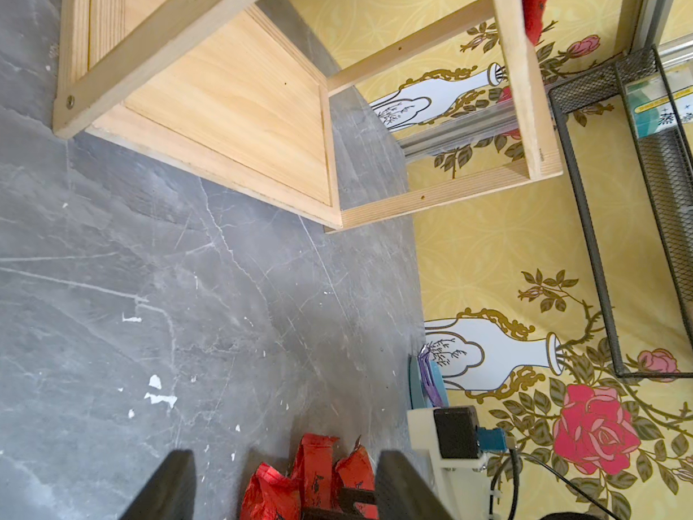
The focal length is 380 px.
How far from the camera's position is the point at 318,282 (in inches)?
16.42

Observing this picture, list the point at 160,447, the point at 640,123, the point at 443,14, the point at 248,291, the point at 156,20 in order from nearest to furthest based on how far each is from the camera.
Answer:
1. the point at 156,20
2. the point at 160,447
3. the point at 248,291
4. the point at 443,14
5. the point at 640,123

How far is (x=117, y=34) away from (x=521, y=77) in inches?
8.70

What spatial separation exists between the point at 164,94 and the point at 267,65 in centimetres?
15.2

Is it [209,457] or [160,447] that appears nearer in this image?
[160,447]

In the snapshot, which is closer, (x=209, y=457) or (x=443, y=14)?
(x=209, y=457)

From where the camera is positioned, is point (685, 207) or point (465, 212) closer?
point (685, 207)

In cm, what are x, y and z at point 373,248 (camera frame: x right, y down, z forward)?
(3.6, -1.5, 58.4)

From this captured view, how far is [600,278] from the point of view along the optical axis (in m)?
0.640

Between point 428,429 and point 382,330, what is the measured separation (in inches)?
10.92

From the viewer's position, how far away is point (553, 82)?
77.6 centimetres

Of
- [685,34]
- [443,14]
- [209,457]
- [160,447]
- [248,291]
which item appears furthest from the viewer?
[685,34]

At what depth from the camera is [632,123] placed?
2.100 ft

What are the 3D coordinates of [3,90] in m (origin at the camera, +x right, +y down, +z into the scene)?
(-0.170, -0.079, 0.160)

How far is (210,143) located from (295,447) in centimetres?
24.9

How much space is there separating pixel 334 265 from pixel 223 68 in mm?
240

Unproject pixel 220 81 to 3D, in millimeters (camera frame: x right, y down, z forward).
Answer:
(-100, -133, 286)

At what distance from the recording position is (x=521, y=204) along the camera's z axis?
2.610ft

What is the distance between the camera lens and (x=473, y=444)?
281mm

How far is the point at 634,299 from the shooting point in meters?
0.693

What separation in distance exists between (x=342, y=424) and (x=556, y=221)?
22.25 inches

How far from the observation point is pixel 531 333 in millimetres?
748

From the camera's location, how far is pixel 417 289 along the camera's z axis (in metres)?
0.747
